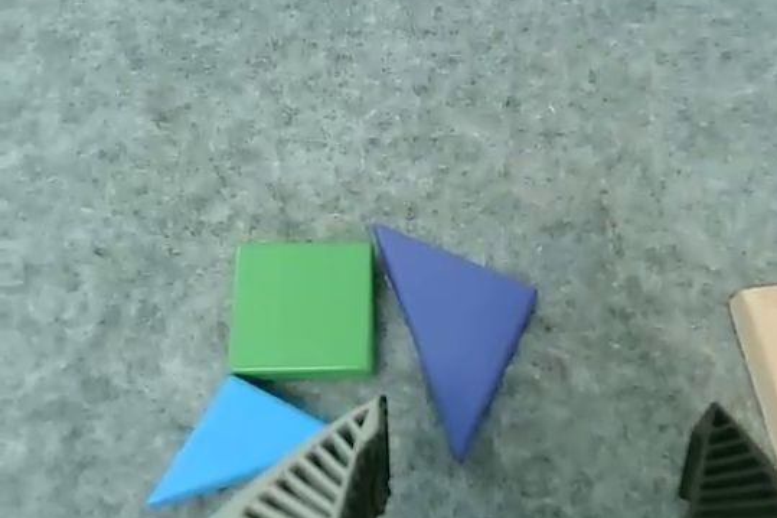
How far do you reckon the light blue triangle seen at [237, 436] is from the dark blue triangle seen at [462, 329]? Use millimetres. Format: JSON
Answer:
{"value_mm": 59}
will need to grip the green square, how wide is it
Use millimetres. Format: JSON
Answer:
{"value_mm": 36}
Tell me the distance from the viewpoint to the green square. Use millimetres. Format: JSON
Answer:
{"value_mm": 161}
